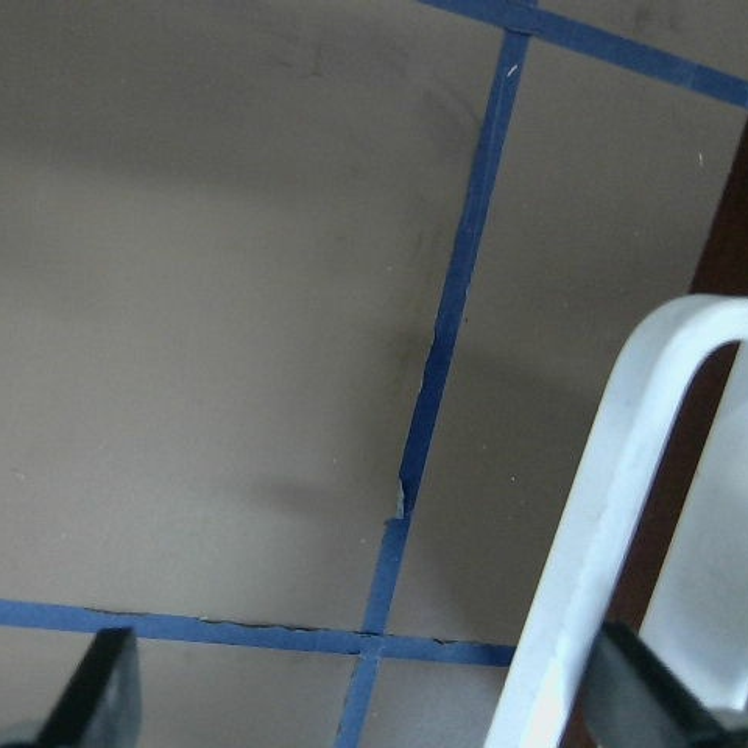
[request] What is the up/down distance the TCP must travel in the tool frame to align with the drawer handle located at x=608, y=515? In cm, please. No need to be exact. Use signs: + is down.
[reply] -3
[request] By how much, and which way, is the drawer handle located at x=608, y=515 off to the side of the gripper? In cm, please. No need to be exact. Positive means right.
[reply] 5
